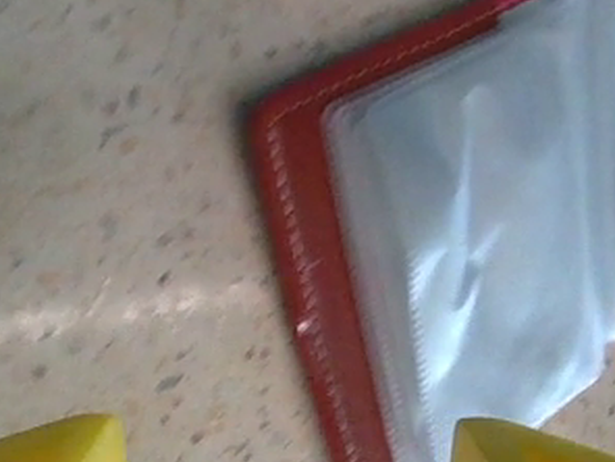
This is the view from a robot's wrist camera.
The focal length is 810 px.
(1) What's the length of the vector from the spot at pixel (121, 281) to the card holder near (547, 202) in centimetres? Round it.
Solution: The estimated distance from the card holder near (547, 202) to the spot at pixel (121, 281) is 9 cm.
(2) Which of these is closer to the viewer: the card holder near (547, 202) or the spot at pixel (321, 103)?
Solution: Weighing the card holder near (547, 202) against the spot at pixel (321, 103) for camera distance, the nearer is the spot at pixel (321, 103).
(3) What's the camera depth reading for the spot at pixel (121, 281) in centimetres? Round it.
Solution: In camera coordinates, the spot at pixel (121, 281) has a depth of 13 cm.
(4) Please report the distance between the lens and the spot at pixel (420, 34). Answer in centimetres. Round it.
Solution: The spot at pixel (420, 34) sits 15 cm from the camera.
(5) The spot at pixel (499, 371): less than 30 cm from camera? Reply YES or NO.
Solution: YES
